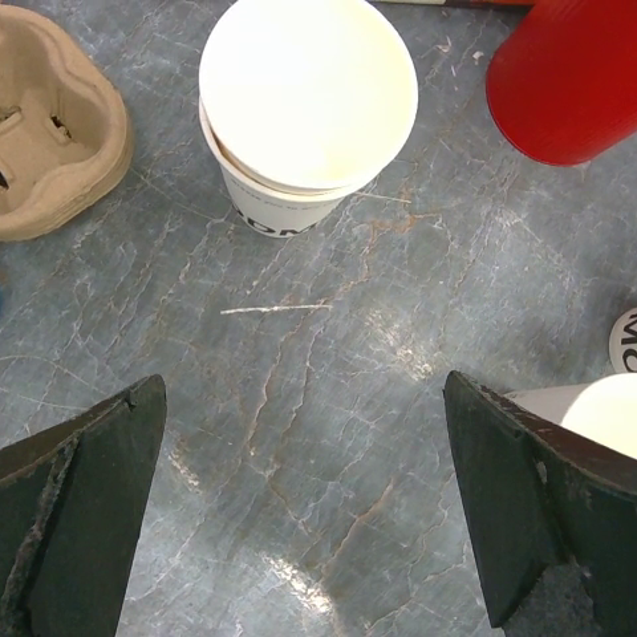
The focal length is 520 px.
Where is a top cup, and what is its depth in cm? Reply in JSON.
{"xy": [309, 82], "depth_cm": 21.8}
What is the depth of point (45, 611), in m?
0.083
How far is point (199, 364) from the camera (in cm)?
31.6
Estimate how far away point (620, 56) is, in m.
0.262
